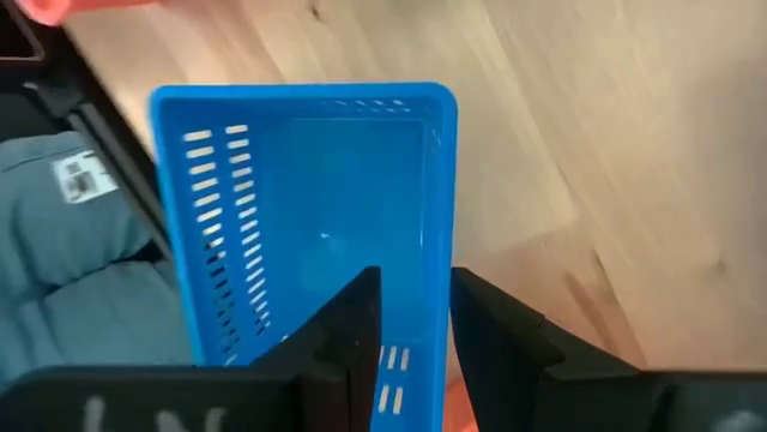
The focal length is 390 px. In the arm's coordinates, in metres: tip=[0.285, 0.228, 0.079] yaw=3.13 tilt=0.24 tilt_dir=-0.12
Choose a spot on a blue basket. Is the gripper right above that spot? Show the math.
Blue basket: pixel (319, 205)
Spot straight below the gripper: (432, 248)
Gap right in the picture ≈ -0.066 m
Gap up in the picture ≈ -0.008 m, ignoring height (the point only appears above the landing spot because of the viewpoint)
Picture right, in the arm's axes = (cos(yaw), sin(yaw)) = (cos(3.13), sin(3.13)) = (-1.000, 0.012)
Picture up, in the arm's axes = (-sin(yaw), cos(yaw)) = (-0.012, -1.000)
Move = gap right × picture right + gap up × picture up = -0.066 × (-1.000, 0.012) + (-0.008) × (-0.012, -1.000) = (0.066, 0.007) m
Target = tip + move = (0.285, 0.228) + (0.066, 0.007) = (0.351, 0.235) m
Distance to move = √(0.066² + 0.007²) = 0.066 m
Lined up (within 0.02 m)? 0.066 ≥ 0.02, so no
